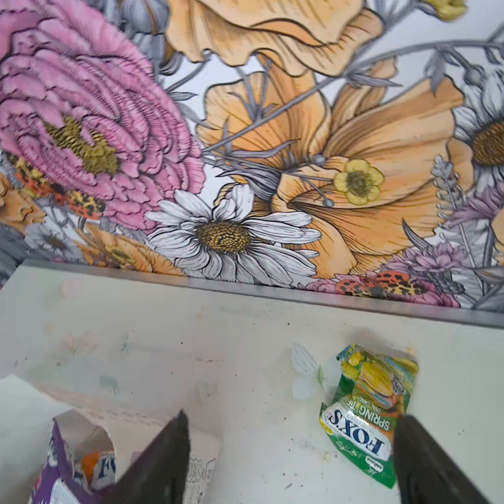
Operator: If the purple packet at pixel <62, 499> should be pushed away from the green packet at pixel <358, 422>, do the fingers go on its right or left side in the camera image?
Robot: right
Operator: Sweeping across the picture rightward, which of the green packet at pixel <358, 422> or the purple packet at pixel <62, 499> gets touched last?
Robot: the green packet
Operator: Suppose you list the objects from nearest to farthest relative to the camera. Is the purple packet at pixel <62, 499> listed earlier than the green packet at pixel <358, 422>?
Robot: yes
